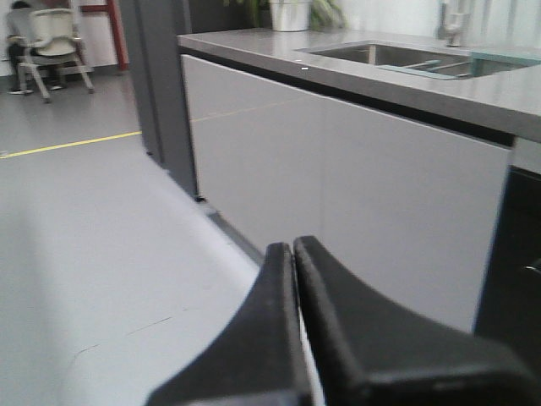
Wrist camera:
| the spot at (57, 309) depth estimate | 146 cm. |
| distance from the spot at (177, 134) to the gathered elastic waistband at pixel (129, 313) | No gathered elastic waistband visible. |
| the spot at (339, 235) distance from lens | 111 cm. |
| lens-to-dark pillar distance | 215 cm. |
